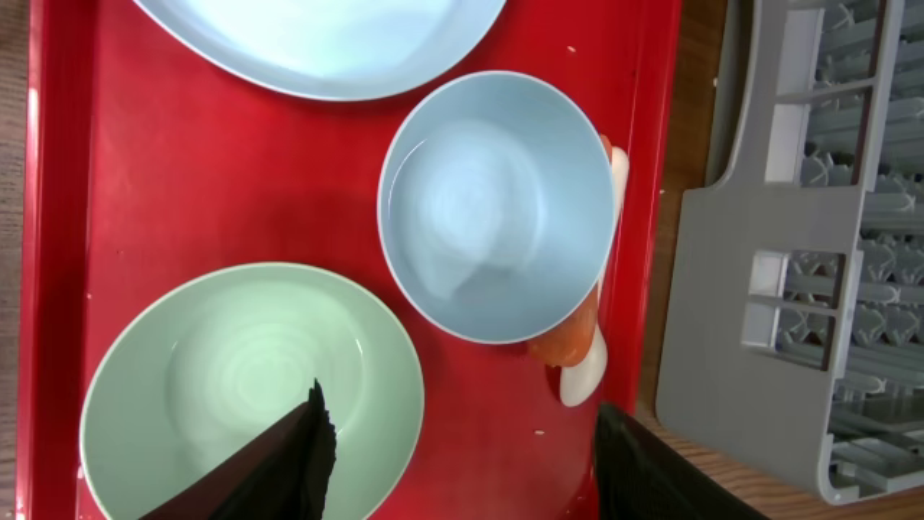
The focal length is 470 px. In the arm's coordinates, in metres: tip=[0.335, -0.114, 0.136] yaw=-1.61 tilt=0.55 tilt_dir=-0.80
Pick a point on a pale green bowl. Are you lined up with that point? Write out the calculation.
Pale green bowl: at (217, 377)
Where the gripper would land: (346, 314)
Gap right in the image ≈ -0.056 m
Gap up in the image ≈ -0.027 m
Image right, in the arm's axes = (cos(yaw), sin(yaw)) = (cos(-1.61), sin(-1.61)) = (-0.039, -0.999)
Image up, in the arm's axes = (-sin(yaw), cos(yaw)) = (0.999, -0.039)
Move = gap right × image right + gap up × image up = -0.056 × (-0.039, -0.999) + (-0.027) × (0.999, -0.039) = (-0.025, 0.057) m
Goal = tip + move = (0.335, -0.114) + (-0.025, 0.057) = (0.310, -0.057) m
Length of the move = √((-0.025)² + 0.057²) = 0.062 m
Lined up (within 0.02 m)? 0.062 ≥ 0.02, so no
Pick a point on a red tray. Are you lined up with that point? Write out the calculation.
Red tray: at (87, 172)
Where the gripper would land: (346, 314)
Gap right in the image ≈ -0.100 m
Gap up in the image ≈ 0.061 m
Image right, in the arm's axes = (cos(yaw), sin(yaw)) = (cos(-1.61), sin(-1.61)) = (-0.039, -0.999)
Image up, in the arm's axes = (-sin(yaw), cos(yaw)) = (0.999, -0.039)
Move = gap right × image right + gap up × image up = -0.100 × (-0.039, -0.999) + 0.061 × (0.999, -0.039) = (0.065, 0.098) m
Goal = tip + move = (0.335, -0.114) + (0.065, 0.098) = (0.400, -0.016) m
Length of the move = √(0.065² + 0.098²) = 0.118 m
Lined up (within 0.02 m)? 0.118 ≥ 0.02, so no
